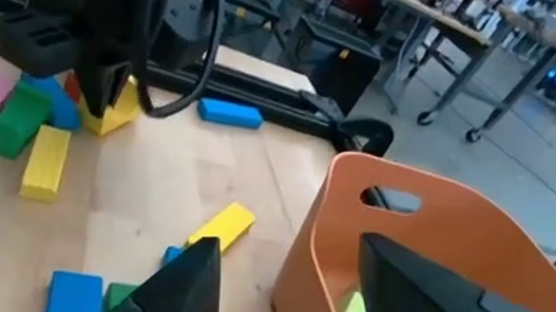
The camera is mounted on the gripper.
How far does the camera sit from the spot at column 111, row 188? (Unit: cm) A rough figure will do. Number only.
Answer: 35
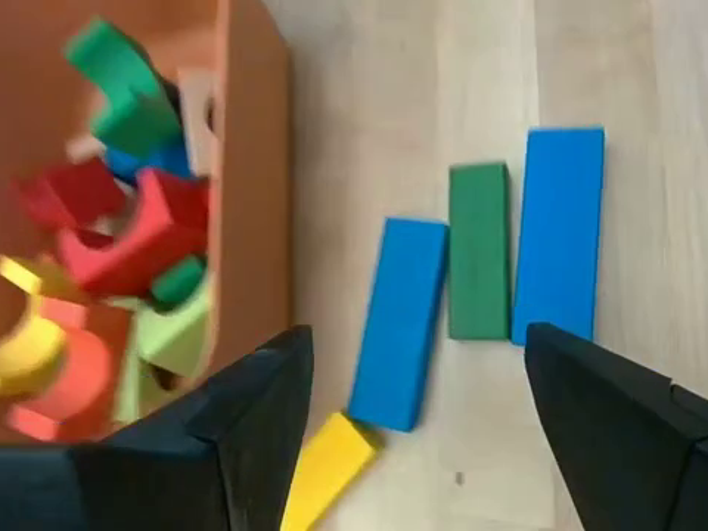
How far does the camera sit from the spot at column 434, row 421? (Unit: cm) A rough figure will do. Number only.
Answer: 21
